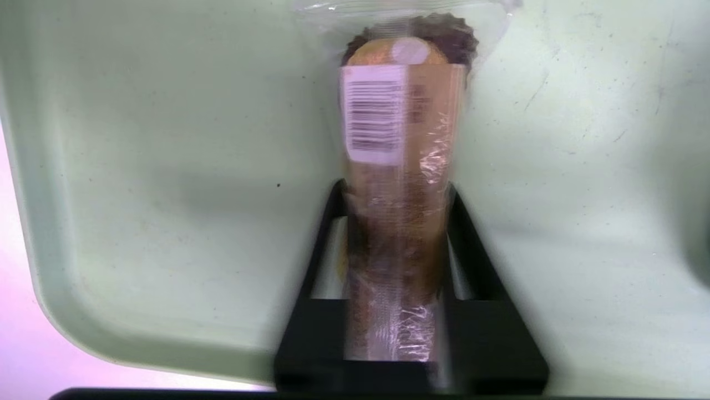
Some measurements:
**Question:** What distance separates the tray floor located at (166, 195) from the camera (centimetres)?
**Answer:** Roughly 13.9 cm from the viewpoint.

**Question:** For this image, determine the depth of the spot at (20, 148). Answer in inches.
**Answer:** It's about 5.3 in away.

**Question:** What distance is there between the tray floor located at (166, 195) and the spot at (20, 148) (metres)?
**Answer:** Roughly 0.057 m in a straight line.

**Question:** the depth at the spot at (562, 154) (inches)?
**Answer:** Looks like 5.0 in.

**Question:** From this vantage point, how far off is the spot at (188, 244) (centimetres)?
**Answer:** Looks like 14.6 cm.

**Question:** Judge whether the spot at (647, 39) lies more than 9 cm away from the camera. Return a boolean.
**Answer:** True

